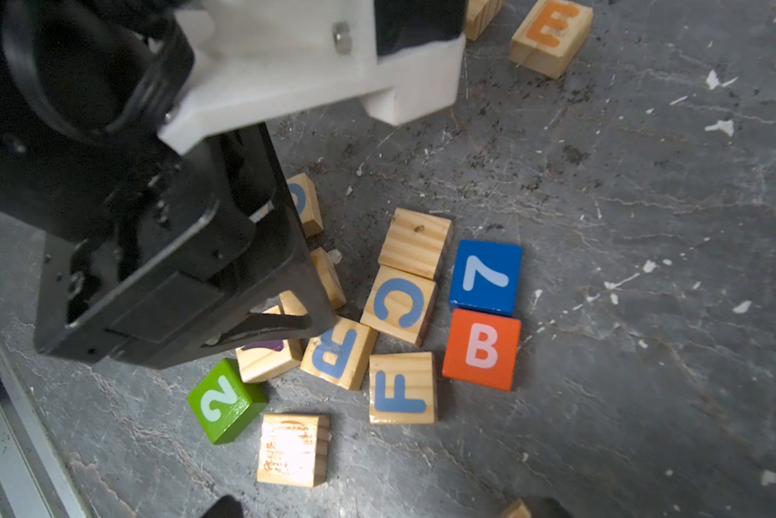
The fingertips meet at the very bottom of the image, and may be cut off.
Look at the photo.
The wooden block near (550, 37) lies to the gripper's right.
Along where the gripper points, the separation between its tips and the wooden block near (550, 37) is 16.7 cm.
